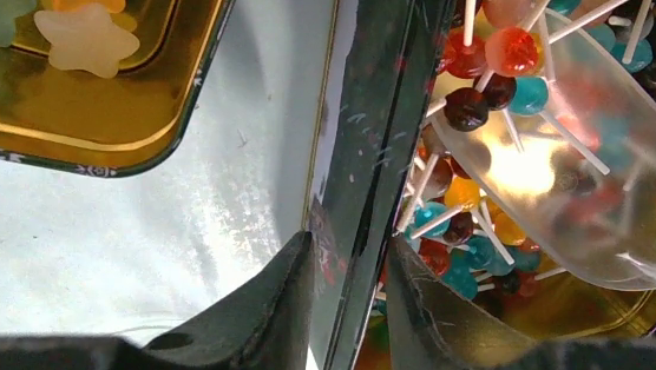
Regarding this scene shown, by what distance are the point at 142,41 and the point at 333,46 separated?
2.19 inches

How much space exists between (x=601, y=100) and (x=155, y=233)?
0.509ft

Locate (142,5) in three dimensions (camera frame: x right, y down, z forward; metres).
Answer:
(-0.045, -0.044, 0.126)

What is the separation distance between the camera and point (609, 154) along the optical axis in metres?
0.16

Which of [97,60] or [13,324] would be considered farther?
[13,324]

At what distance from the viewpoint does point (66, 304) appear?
180 mm

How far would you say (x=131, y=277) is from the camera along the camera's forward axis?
0.598 feet

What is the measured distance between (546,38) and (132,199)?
140 millimetres

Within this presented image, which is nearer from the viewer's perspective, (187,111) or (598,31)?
(187,111)

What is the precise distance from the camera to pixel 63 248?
16.6 cm

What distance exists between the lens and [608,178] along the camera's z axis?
0.539ft

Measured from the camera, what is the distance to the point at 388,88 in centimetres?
12.8

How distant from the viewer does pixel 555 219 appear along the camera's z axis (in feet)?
0.56

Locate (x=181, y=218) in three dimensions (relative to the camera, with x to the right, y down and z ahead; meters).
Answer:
(-0.050, 0.011, 0.175)

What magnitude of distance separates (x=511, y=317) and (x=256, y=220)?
0.14 m

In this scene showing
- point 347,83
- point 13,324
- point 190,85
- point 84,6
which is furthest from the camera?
point 13,324

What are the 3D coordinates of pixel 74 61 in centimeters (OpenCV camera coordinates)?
(-6.0, -3.0, 12.4)

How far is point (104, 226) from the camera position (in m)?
0.17

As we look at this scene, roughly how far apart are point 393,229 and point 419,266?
0.03 metres

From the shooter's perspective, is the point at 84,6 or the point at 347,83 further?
the point at 347,83

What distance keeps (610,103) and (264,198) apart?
0.12 metres

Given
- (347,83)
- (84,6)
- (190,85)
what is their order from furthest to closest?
(347,83) > (84,6) > (190,85)

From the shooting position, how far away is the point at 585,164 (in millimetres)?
165
